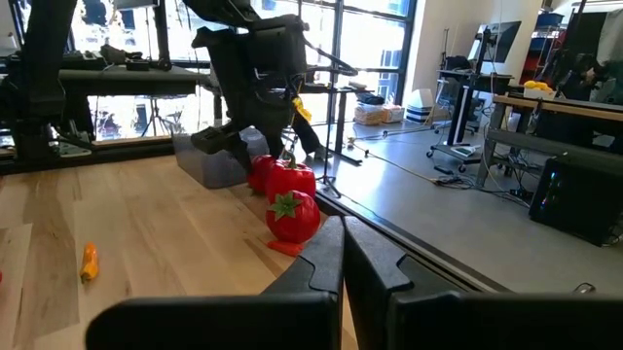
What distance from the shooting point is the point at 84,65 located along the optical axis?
37.02 inches

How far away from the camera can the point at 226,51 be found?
16.34 inches

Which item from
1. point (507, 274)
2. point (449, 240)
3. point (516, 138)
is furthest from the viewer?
point (516, 138)

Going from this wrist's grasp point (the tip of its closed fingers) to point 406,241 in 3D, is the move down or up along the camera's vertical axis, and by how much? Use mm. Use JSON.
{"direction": "down", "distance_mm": 68}

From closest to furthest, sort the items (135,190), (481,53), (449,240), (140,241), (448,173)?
(140,241) < (135,190) < (449,240) < (481,53) < (448,173)

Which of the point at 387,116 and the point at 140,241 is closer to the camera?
the point at 140,241

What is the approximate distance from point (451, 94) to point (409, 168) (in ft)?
7.246

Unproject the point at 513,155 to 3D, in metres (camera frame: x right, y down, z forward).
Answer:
(1.967, -0.216, 3.157)

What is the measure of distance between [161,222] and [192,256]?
0.102 metres

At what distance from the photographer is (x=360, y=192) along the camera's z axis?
274.7 centimetres

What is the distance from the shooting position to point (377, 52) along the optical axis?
194.32 inches

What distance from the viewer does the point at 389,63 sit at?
5091 millimetres

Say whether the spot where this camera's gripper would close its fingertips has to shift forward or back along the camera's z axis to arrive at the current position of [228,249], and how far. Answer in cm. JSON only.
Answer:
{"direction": "forward", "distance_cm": 28.5}

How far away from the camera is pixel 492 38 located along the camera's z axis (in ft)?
9.595

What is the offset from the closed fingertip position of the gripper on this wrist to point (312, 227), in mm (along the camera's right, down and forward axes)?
(-17, 47, 292)

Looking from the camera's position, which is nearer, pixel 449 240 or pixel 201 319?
pixel 201 319

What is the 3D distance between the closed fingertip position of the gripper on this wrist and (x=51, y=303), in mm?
338

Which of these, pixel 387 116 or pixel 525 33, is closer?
pixel 525 33

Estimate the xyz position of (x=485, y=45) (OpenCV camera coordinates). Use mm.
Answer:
(1567, -1234, 2937)

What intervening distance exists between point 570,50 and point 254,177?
3169mm

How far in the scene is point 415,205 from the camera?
253.7cm

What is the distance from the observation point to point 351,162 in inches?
137.21

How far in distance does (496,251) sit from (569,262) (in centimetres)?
41.8

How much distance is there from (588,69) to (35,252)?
3401mm

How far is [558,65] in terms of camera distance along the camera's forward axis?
2595mm

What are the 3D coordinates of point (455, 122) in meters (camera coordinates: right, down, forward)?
(1.659, -0.661, 3.811)

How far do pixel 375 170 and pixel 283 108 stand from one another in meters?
2.924
